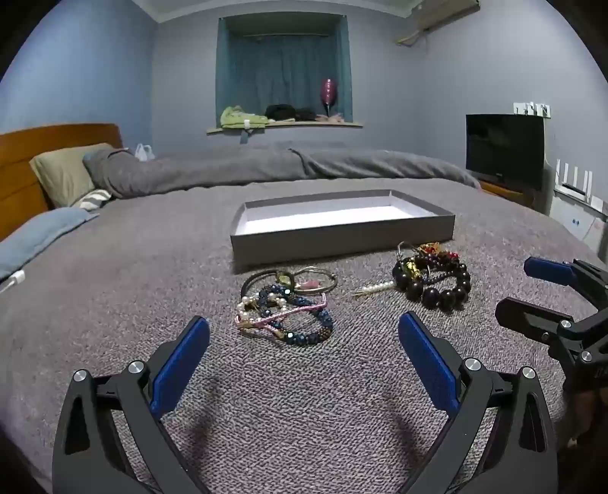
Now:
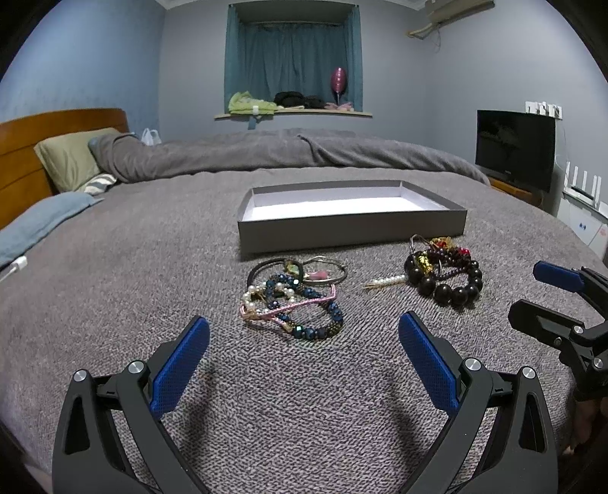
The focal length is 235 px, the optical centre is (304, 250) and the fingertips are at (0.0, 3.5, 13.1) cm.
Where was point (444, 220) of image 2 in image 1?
[433, 226]
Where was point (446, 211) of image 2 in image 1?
[435, 217]
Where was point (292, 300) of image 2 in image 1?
[284, 309]
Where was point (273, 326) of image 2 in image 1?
[266, 333]
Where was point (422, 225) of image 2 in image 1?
[411, 232]
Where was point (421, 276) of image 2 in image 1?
[409, 281]
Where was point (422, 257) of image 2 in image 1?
[409, 263]
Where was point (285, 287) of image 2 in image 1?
[278, 296]
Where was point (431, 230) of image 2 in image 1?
[420, 236]
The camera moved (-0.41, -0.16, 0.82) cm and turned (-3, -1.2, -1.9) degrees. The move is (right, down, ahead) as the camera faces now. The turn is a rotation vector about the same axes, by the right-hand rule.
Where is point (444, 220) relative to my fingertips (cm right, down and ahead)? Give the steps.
Same point in image 1: (433, 226)
Lens distortion: too large to triangulate
Estimated depth: about 25.5 cm
Right of the camera: about 17.6 cm
Down from the camera: about -3.8 cm
From the fingertips = (right, down, depth) - fingertips = (17.6, -3.8, 25.5) - (0.0, 3.5, 13.1) = (17.6, -7.3, 12.4) cm
Would closing now pinch that exact spot? no
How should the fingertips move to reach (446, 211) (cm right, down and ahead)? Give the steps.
Same point in image 1: (435, 217)
Lens distortion: too large to triangulate
Estimated depth: about 25.0 cm
Right of the camera: about 17.7 cm
Down from the camera: about -4.9 cm
From the fingertips = (right, down, depth) - fingertips = (17.7, -4.9, 25.0) - (0.0, 3.5, 13.1) = (17.7, -8.4, 11.9) cm
Would closing now pinch that exact spot? no
